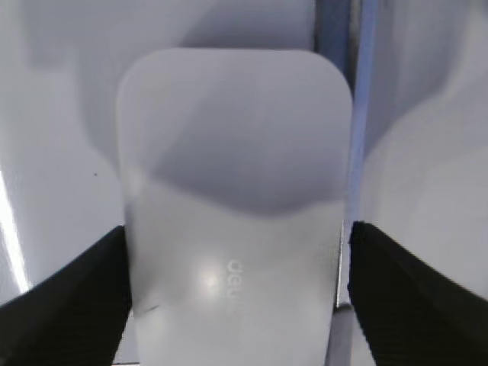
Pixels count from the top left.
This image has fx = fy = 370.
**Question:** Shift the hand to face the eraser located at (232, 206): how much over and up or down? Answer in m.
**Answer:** 0.003 meters left, then 0.023 meters up.

